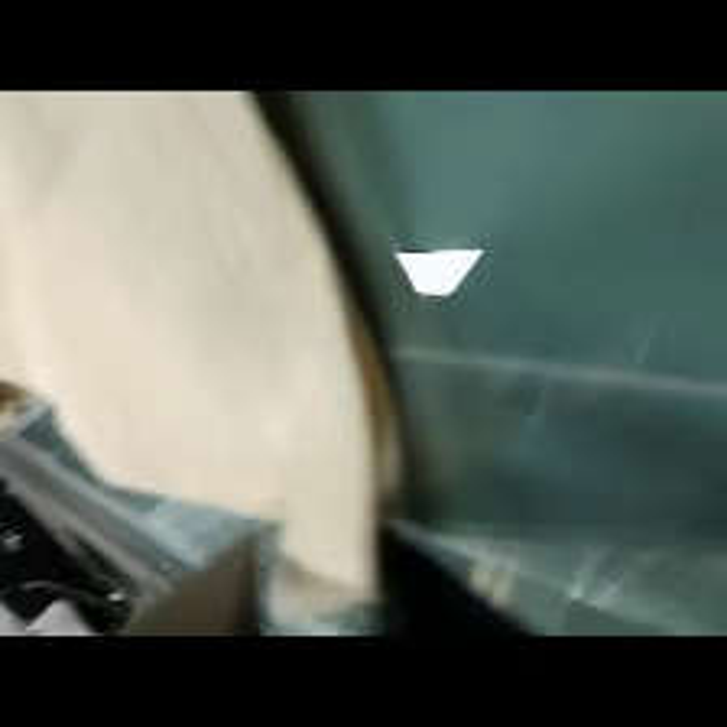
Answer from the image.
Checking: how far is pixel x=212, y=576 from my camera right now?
Roughly 158 millimetres.
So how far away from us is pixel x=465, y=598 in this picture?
Roughly 148 millimetres.
